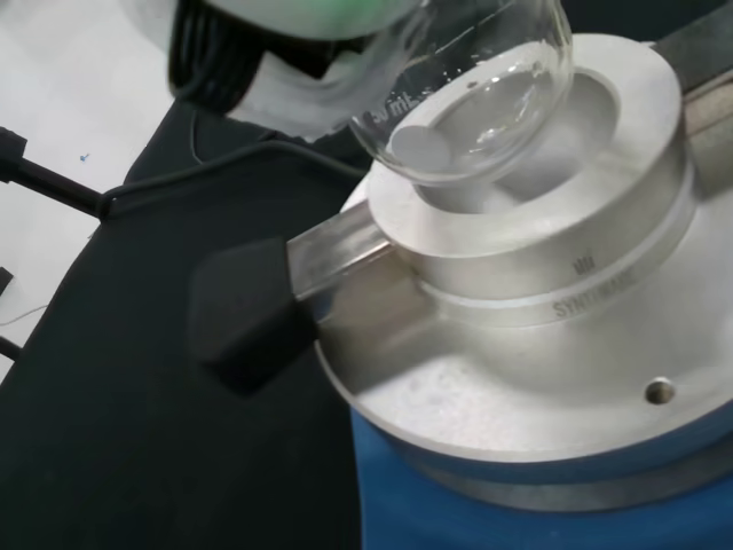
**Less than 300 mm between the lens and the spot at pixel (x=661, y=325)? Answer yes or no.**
yes

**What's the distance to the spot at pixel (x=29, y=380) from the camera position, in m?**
0.429 m

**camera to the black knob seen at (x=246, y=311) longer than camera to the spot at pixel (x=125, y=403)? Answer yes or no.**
no

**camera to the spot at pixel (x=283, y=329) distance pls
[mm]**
180 mm

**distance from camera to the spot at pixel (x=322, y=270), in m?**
0.183 m

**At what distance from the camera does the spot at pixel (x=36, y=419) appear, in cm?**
39.8 cm

